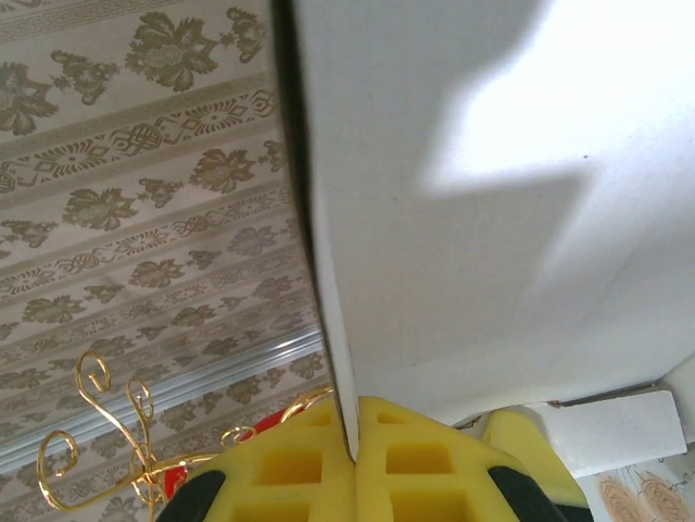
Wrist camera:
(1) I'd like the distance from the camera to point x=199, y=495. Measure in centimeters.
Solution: Roughly 5.9 cm.
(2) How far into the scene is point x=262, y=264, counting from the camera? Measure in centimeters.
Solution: It's 64.5 cm away.
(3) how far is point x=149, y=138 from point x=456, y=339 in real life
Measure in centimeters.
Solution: Straight line: 37.7 cm.
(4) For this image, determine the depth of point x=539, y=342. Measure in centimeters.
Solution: Depth: 14.4 cm.
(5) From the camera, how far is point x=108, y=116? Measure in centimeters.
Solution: Roughly 36.7 cm.
